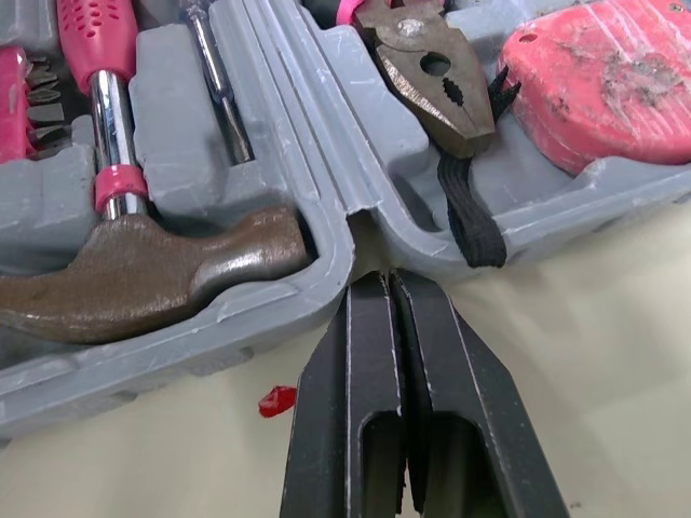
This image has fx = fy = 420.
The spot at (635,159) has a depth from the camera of 0.10 m.
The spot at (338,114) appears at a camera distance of 0.10 m.
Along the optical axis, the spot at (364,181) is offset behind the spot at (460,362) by 0.03 m.
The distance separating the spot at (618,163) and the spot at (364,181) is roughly 0.06 m.
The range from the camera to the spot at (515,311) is 0.10 m.
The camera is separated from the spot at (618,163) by 0.10 m.
